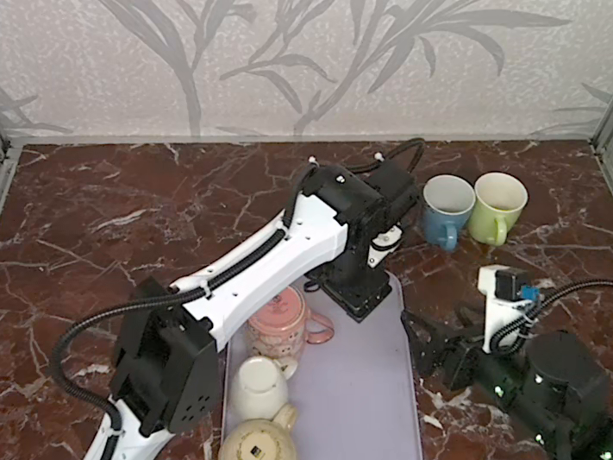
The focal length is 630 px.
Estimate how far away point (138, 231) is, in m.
1.103
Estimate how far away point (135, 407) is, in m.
0.596
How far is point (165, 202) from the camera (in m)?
1.153
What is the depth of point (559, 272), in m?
1.054
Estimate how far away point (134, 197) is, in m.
1.161
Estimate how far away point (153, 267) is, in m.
1.057
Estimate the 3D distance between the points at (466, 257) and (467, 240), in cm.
3.9
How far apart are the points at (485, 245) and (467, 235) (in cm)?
3.6
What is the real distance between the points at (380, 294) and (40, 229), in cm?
63.2
